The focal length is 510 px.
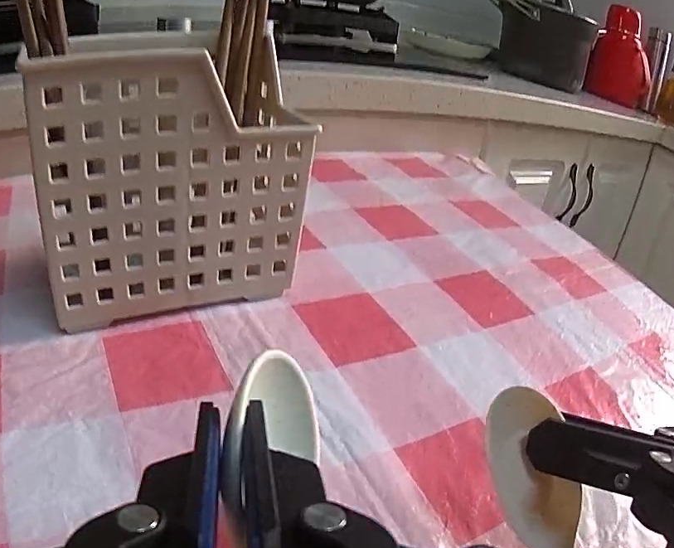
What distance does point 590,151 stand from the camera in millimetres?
865

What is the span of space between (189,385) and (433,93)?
47.6 centimetres

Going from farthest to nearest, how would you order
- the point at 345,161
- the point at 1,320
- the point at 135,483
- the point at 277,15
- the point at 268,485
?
1. the point at 277,15
2. the point at 345,161
3. the point at 1,320
4. the point at 135,483
5. the point at 268,485

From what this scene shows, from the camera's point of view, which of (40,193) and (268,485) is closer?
(268,485)

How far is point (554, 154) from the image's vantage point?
0.81 m

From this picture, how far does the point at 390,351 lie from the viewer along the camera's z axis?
0.29m

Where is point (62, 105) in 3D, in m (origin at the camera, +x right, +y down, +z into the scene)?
(-0.113, -0.074, 0.187)

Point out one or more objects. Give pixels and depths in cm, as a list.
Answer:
- utensil basket (163,187): 23.7 cm
- white spoon (279,403): 13.4 cm

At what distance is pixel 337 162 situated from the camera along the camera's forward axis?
1.794 feet

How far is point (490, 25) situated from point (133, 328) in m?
1.43

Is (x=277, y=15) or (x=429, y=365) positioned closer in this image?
(x=429, y=365)

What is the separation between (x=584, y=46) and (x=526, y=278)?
71.7 centimetres

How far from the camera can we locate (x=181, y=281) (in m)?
0.27

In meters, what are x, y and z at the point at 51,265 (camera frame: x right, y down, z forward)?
(-0.138, -0.005, 0.223)

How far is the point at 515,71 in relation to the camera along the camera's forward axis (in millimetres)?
909

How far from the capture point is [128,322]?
267mm

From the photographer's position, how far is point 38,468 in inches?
6.94

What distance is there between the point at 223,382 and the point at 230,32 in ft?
0.67
